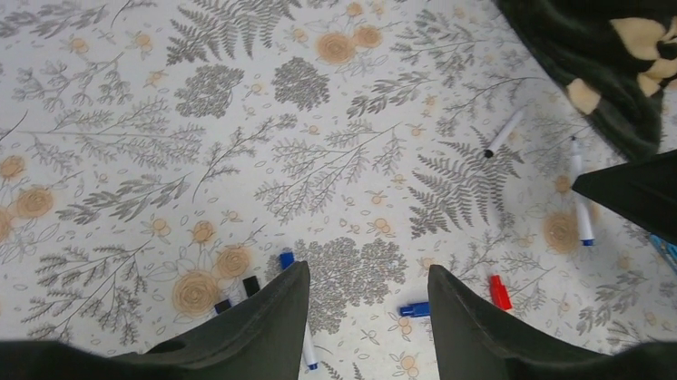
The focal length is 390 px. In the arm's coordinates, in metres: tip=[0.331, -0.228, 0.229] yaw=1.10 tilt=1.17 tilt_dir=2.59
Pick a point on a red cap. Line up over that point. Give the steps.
Red cap: at (498, 290)
Going straight down, the gripper lands at: (330, 309)
Gap right in the image ~ 0.160 m
Gap up in the image ~ 0.020 m
Image right, in the arm's axes = (cos(yaw), sin(yaw)) = (cos(1.10), sin(1.10)) = (0.454, 0.891)
Image up, in the arm's axes = (-sin(yaw), cos(yaw)) = (-0.891, 0.454)
Move = gap right * image right + gap up * image up = 0.160 * (0.454, 0.891) + 0.020 * (-0.891, 0.454) = (0.055, 0.152) m
Goal = tip + move = (0.331, -0.228) + (0.055, 0.152) = (0.386, -0.076) m
Length of the move = sqrt(0.055**2 + 0.152**2) = 0.162 m
Lined up before moving (within 0.02 m)? 0.162 >= 0.02, so no
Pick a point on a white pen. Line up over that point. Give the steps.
White pen: at (515, 120)
Going straight down, the gripper lands at: (330, 309)
Gap right in the image ~ 0.196 m
Gap up in the image ~ 0.208 m
Image right, in the arm's axes = (cos(yaw), sin(yaw)) = (cos(1.10), sin(1.10)) = (0.454, 0.891)
Image up, in the arm's axes = (-sin(yaw), cos(yaw)) = (-0.891, 0.454)
Move = gap right * image right + gap up * image up = 0.196 * (0.454, 0.891) + 0.208 * (-0.891, 0.454) = (-0.096, 0.269) m
Goal = tip + move = (0.331, -0.228) + (-0.096, 0.269) = (0.235, 0.041) m
Length of the move = sqrt((-0.096)**2 + 0.269**2) = 0.286 m
Lined up before moving (within 0.02 m)? 0.286 >= 0.02, so no
